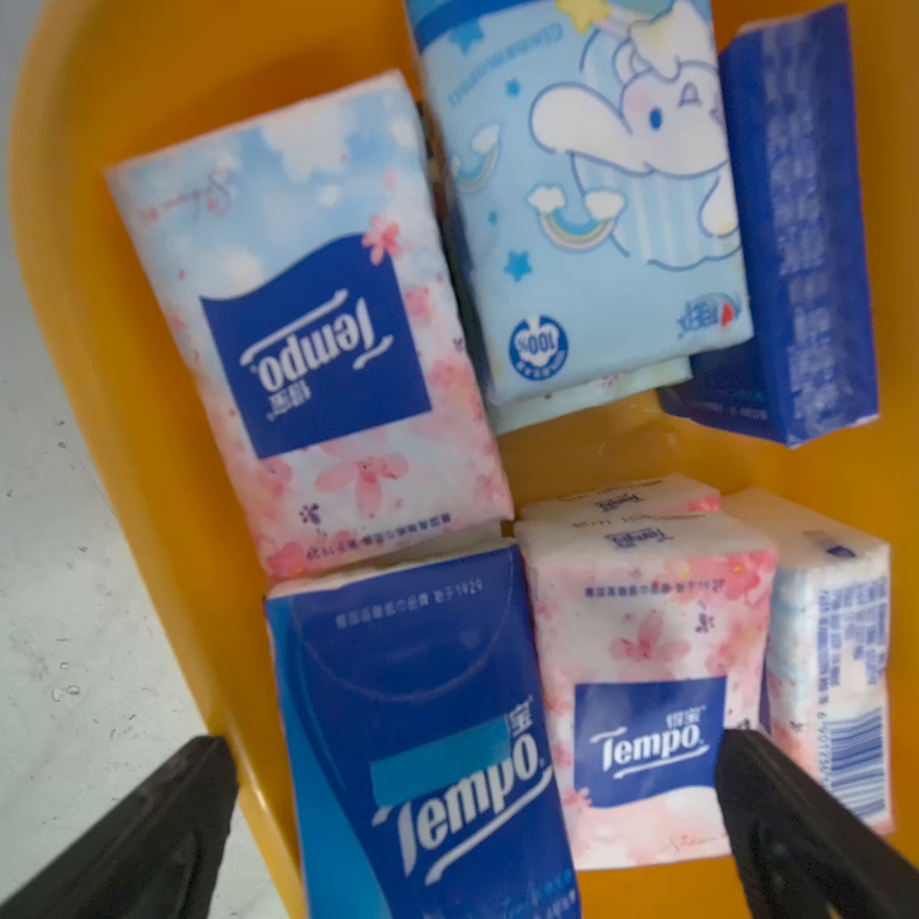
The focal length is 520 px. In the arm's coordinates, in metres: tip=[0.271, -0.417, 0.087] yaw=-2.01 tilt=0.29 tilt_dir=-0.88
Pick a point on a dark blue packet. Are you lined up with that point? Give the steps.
Dark blue packet: at (789, 387)
Where the gripper would land: (453, 750)
Error right in the picture: about 0.065 m
Error up in the picture: about 0.061 m
Picture right, in the arm's axes = (cos(yaw), sin(yaw)) = (cos(-2.01), sin(-2.01)) = (-0.425, -0.905)
Picture up, in the arm's axes = (-sin(yaw), cos(yaw)) = (0.905, -0.425)
Move = error right * picture right + error up * picture up = 0.065 * (-0.425, -0.905) + 0.061 * (0.905, -0.425) = (0.028, -0.085) m
Target = tip + move = (0.271, -0.417) + (0.028, -0.085) = (0.299, -0.502) m
Distance to move = sqrt(0.028^2 + (-0.085)^2) = 0.089 m
Lined up (within 0.02 m)? 0.089 >= 0.02, so no
